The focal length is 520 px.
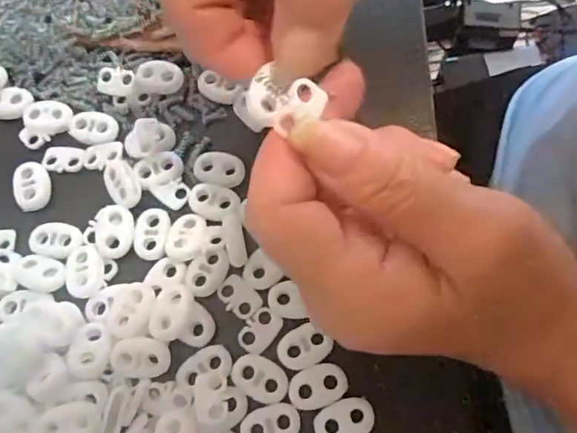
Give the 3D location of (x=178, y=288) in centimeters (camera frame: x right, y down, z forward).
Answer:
(-4.3, 2.8, 20.7)

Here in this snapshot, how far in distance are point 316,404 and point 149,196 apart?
0.369 ft

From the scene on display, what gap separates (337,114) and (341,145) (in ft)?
0.077

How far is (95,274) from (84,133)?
0.068 metres

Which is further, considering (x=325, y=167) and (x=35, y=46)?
(x=35, y=46)

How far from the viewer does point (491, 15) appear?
0.685m

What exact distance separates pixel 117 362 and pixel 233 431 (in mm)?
51

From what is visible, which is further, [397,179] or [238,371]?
[238,371]

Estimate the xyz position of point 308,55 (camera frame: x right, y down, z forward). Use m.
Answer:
(0.006, -0.050, 0.164)

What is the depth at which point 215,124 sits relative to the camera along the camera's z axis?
242mm

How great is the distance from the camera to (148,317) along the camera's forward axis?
0.672 feet

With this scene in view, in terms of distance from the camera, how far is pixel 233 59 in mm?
174

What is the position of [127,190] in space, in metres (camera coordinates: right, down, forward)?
(-0.070, -0.011, 0.227)

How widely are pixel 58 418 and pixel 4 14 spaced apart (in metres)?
0.192

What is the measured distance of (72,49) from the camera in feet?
0.835

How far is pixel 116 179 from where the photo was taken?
229 millimetres

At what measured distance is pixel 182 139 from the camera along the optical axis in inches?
9.45

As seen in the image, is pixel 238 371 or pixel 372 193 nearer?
pixel 372 193

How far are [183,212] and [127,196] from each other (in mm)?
25

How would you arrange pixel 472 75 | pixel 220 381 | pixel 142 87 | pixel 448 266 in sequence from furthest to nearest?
pixel 472 75 > pixel 142 87 > pixel 220 381 > pixel 448 266

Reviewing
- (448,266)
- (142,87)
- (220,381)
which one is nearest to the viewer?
(448,266)

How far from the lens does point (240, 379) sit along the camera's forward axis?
201mm

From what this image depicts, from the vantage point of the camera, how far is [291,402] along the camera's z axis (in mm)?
198
